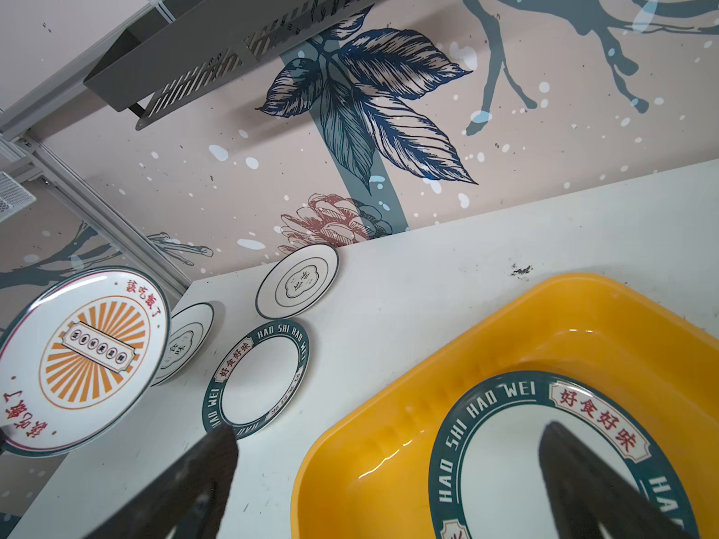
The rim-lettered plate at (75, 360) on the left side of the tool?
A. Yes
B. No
A

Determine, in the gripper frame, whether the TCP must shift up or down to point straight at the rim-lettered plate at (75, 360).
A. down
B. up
A

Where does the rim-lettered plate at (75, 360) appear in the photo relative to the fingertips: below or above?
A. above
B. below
A

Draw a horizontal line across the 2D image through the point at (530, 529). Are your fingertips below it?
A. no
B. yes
A

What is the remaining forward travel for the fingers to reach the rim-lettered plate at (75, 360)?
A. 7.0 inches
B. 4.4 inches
A

